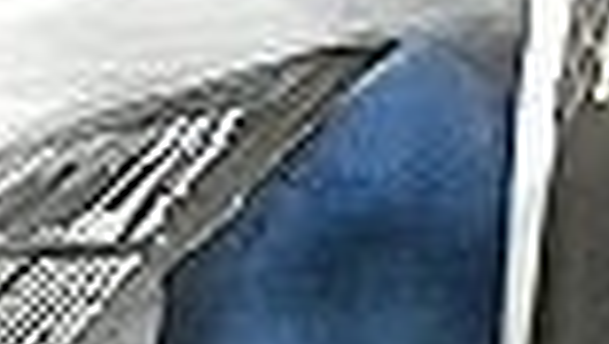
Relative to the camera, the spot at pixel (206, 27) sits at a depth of 26.7 centimetres.
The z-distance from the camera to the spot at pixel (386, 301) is 19.0 centimetres.
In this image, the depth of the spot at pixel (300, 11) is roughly 24.3 centimetres.
